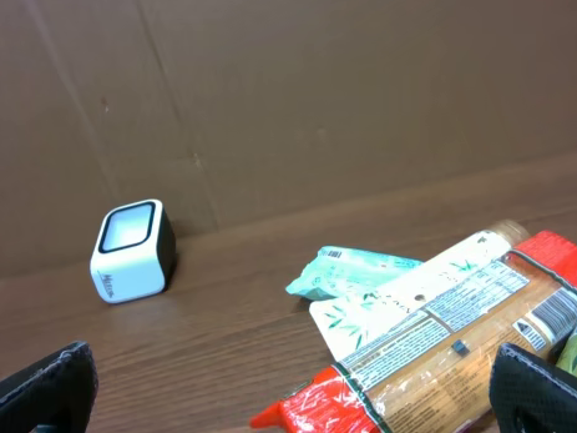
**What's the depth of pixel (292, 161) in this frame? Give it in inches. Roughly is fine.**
24 in

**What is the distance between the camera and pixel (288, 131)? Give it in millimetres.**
591 mm

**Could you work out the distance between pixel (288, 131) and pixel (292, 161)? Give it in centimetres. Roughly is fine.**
5 cm

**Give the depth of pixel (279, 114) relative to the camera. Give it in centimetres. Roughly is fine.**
58 cm

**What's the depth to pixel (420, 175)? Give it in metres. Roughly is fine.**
0.61 m

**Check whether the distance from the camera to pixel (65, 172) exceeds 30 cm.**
yes

